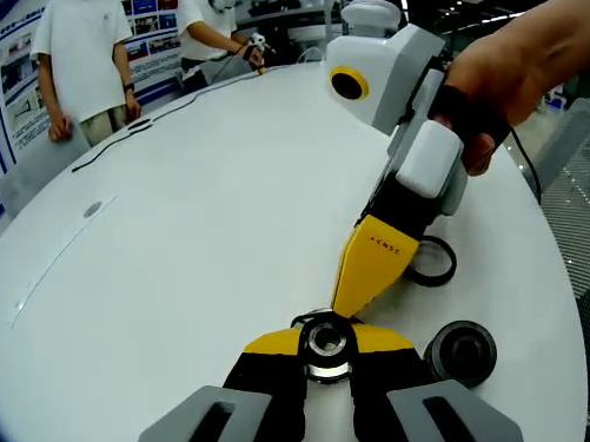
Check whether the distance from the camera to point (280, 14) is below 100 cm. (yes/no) no
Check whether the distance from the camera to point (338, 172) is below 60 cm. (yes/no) yes
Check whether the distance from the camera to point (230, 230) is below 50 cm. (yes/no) yes
